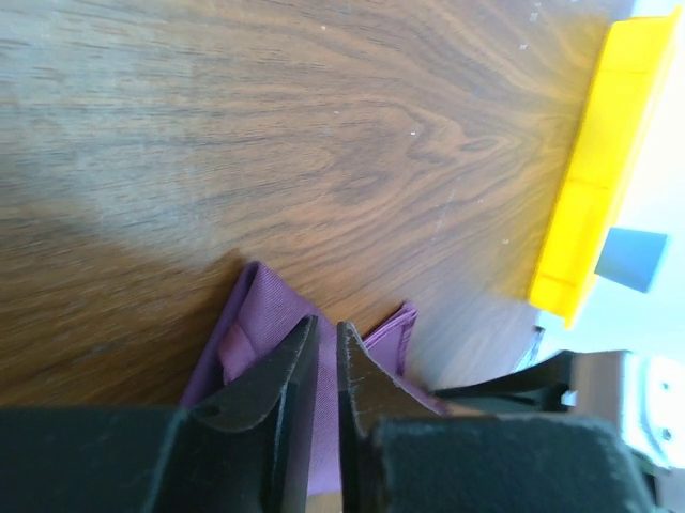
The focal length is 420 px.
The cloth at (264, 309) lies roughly 2.8 centimeters from the fingertips.
